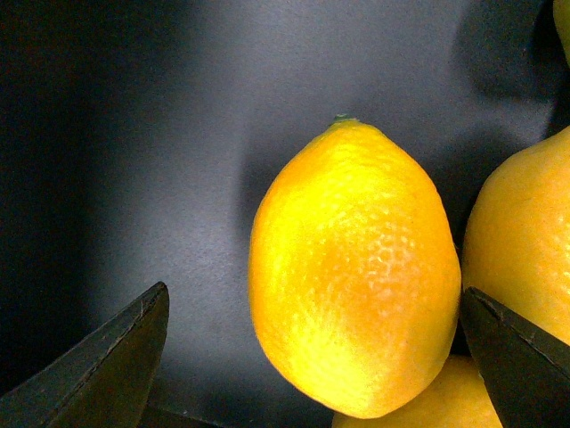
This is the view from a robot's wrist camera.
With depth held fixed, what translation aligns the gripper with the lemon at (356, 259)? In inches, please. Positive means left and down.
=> (-0.3, -0.8)
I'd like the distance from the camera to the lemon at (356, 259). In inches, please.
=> 3.2
